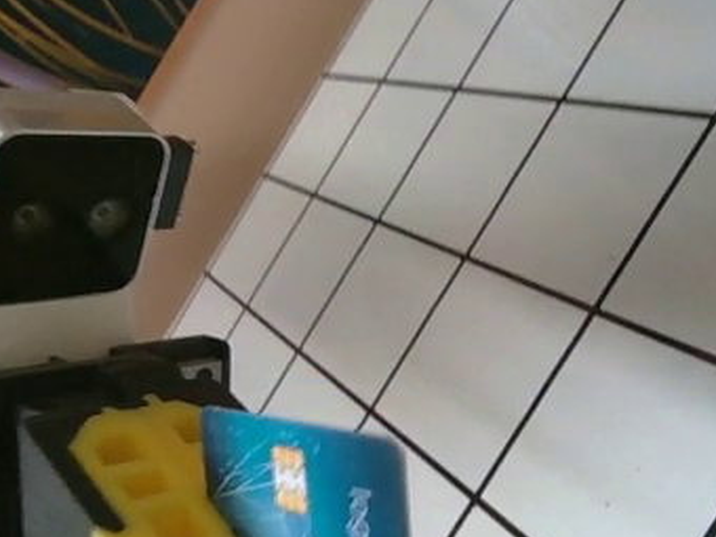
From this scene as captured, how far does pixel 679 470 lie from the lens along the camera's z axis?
321 millimetres

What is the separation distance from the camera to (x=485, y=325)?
1.422 ft

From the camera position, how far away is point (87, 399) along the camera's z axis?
18.2 centimetres

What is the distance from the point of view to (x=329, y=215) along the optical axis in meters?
0.609

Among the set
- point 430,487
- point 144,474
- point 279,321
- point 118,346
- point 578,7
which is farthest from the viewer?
point 279,321

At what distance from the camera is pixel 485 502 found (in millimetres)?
378

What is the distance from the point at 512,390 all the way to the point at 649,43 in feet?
0.628

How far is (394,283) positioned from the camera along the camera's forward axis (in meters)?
0.509

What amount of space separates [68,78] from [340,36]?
0.254m

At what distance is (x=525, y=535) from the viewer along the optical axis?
355mm

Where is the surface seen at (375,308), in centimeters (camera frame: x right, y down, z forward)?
(1.0, 2.5, 51.2)

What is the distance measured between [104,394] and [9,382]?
2.2 cm

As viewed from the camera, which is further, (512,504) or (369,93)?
(369,93)

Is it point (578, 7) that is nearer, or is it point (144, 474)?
point (144, 474)

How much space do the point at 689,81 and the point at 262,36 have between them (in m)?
0.457

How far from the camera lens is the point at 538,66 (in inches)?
19.86

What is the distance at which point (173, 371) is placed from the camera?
19.5 cm

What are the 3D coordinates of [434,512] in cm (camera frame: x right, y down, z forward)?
(3.6, 11.6, 39.6)

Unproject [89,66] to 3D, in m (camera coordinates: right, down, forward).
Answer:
(-0.236, -0.178, 0.713)

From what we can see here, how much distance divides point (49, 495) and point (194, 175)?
649mm

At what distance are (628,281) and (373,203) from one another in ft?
0.730

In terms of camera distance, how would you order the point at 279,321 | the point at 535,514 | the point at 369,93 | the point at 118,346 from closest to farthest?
the point at 118,346, the point at 535,514, the point at 279,321, the point at 369,93

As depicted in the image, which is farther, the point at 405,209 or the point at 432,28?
the point at 432,28
